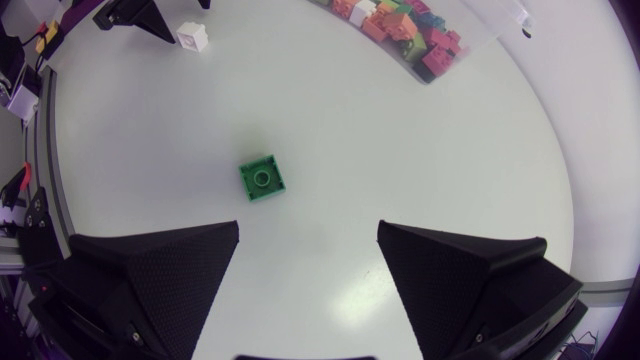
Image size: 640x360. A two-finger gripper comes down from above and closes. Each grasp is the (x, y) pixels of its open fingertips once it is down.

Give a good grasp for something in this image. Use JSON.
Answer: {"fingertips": [[181, 59], [206, 26]]}

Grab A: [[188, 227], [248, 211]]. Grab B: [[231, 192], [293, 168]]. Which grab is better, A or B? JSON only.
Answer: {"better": "B", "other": "misses"}

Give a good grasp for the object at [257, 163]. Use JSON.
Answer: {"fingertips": [[234, 191], [291, 171]]}

